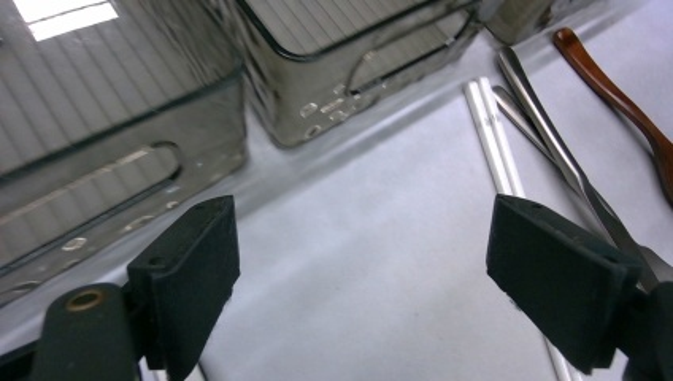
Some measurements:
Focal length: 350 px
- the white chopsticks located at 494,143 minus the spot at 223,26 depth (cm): 9.8
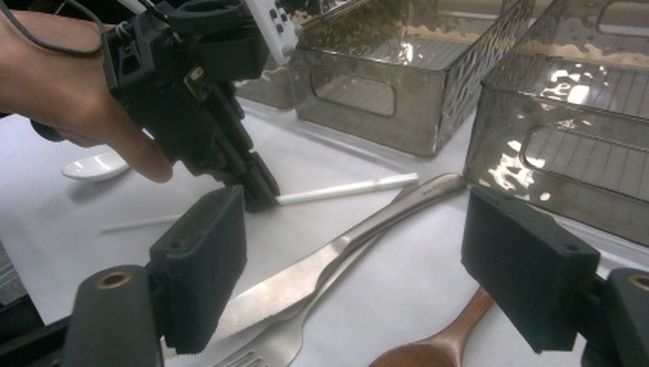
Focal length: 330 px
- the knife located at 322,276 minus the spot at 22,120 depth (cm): -21.2
